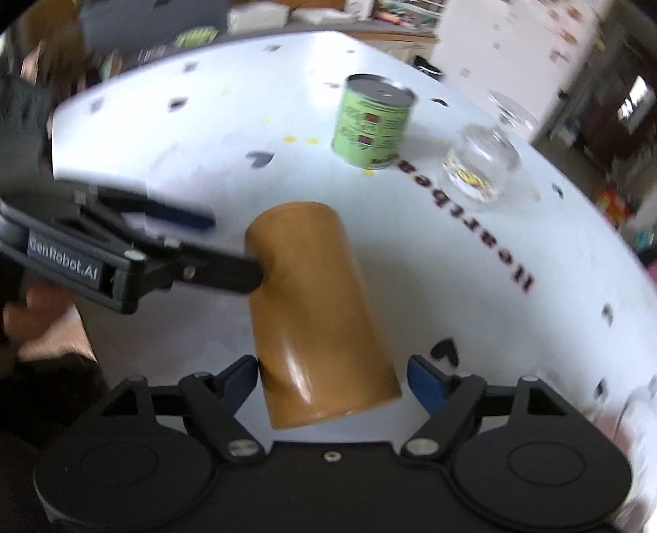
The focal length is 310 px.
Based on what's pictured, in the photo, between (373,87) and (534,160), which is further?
(534,160)

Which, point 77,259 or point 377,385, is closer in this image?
point 77,259

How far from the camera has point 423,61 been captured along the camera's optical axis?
6.312ft

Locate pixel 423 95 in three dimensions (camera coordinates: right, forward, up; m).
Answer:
(0.155, 0.447, 0.335)

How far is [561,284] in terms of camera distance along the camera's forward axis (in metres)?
0.280

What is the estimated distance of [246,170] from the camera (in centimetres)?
27.4

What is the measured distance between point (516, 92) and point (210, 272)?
2.562 meters

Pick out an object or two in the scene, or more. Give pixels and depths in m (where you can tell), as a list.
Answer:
- clear glass jar (480,169)
- green can (371,122): 0.255 m
- cup (315,315): 0.123 m
- white worktop (471,261): 0.266 m

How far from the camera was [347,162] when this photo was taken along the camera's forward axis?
305 millimetres

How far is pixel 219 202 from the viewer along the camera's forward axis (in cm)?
24.9

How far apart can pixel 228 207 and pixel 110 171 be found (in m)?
0.161

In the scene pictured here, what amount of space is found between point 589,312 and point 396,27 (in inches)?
91.32

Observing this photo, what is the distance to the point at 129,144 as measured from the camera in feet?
0.890

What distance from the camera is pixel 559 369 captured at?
8.86 inches

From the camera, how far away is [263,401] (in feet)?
0.584

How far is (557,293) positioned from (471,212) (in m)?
0.134

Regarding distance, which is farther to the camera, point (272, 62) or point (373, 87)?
point (272, 62)

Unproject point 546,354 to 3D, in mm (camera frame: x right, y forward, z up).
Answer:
(198, 231, -64)
